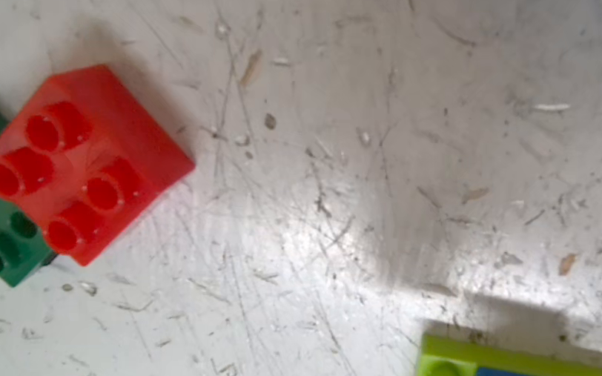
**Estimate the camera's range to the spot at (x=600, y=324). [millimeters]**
123 mm

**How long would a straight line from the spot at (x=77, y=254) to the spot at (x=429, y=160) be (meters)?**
0.09 m

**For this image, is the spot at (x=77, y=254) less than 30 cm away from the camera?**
Yes

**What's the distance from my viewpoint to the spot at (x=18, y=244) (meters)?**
0.15 m

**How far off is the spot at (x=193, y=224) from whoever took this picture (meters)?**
0.14 m

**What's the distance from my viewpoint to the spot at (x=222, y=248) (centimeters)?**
15 cm

